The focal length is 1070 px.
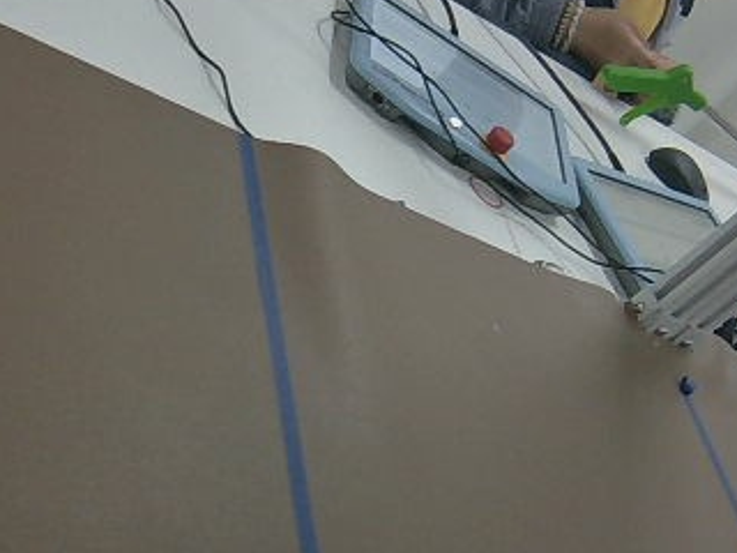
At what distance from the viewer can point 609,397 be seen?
30.33 inches

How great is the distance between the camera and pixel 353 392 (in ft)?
1.93

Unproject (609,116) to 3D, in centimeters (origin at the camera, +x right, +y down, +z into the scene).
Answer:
(33.9, -22.5, 154.4)

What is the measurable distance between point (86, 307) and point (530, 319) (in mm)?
369

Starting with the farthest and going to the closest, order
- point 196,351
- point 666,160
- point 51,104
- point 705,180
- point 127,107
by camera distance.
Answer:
1. point 705,180
2. point 666,160
3. point 127,107
4. point 51,104
5. point 196,351

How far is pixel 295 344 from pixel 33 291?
15.2 centimetres

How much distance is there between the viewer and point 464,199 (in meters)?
1.09

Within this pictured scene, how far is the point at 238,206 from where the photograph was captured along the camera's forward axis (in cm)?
63.8

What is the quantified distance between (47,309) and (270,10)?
2.211 ft

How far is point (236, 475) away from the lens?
49.1cm

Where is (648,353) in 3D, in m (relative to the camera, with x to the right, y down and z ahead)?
(0.222, 0.062, 0.859)

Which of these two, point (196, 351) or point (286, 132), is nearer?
point (196, 351)

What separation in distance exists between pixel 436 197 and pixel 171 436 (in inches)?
24.01

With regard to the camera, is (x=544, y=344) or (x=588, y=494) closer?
(x=588, y=494)

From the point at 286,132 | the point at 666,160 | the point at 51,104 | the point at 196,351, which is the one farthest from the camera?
the point at 666,160

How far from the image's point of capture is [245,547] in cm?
46.6

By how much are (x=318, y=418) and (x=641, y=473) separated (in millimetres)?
277

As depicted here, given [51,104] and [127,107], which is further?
[127,107]

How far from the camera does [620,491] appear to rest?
0.69m

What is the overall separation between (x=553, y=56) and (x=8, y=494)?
128.3 cm

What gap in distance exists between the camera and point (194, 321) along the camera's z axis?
546 mm

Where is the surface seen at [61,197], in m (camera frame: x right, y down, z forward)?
(-0.157, -0.041, 0.545)

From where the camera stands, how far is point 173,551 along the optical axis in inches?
17.34
